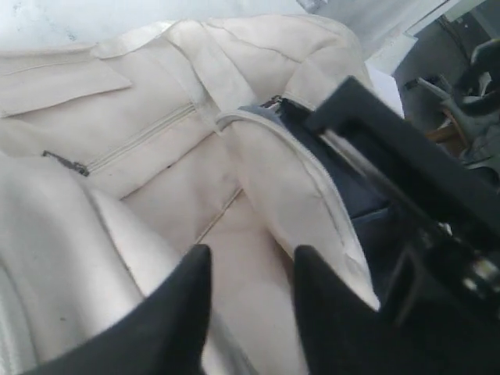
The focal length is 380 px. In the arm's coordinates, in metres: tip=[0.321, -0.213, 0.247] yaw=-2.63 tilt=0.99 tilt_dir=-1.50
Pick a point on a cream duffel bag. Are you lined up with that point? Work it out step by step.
Cream duffel bag: pixel (155, 167)
Where the gripper would land if lowered straight down: (100, 331)
Gap right in the image ≈ 0.021 m
Gap up in the image ≈ 0.128 m
Image right, in the arm's axes = (cos(yaw), sin(yaw)) = (cos(-2.63), sin(-2.63)) = (-0.872, -0.490)
Image up, in the arm's axes = (-sin(yaw), cos(yaw)) = (0.490, -0.872)
Move = gap right · image right + gap up · image up = 0.021 · (-0.872, -0.490) + 0.128 · (0.490, -0.872) = (0.044, -0.122) m
Target = tip + move = (0.321, -0.213) + (0.044, -0.122) = (0.365, -0.335) m
Length of the move = √(0.044² + (-0.122)²) = 0.130 m
Lined up (within 0.02 m)? 0.130 ≥ 0.02, so no
